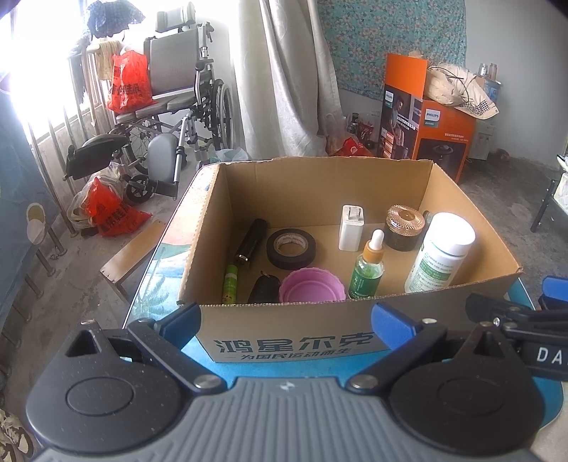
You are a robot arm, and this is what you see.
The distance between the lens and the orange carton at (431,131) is one hundred sixteen centimetres.
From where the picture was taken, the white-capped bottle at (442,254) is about twenty-three centimetres away.
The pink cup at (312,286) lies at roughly thirty-one centimetres from the camera.
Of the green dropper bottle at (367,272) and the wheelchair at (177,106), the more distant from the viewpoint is the wheelchair.
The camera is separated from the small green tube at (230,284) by thirty-one centimetres.
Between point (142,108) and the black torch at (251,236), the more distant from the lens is point (142,108).
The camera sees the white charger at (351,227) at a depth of thirty-four centimetres.
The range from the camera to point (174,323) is ten centimetres.
